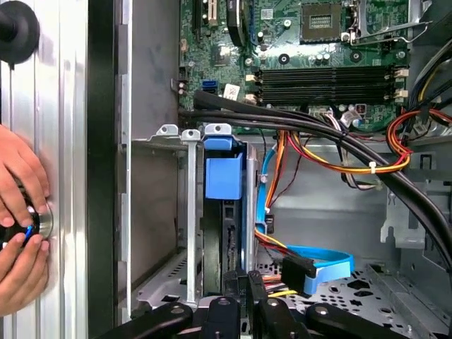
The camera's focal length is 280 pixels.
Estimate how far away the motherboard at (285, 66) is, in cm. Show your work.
Real span ≈ 24.2 cm
Opposite edges: (179, 66), (407, 66)
Span in the image = 407 − 179 = 228 px
Depth = focal length × real span / span in the image = 280 × 24.2 / 228 = 29.7 cm
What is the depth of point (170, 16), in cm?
30.5
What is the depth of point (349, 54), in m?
0.293
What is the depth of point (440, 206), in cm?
28.8
